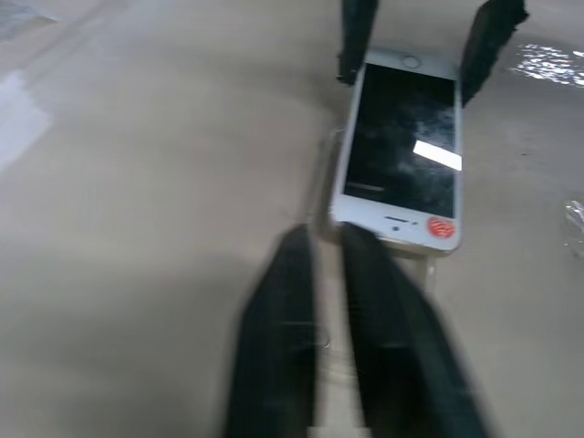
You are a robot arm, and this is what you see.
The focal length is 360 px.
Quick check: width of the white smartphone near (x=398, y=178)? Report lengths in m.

0.056 m

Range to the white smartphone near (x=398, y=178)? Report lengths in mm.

165 mm

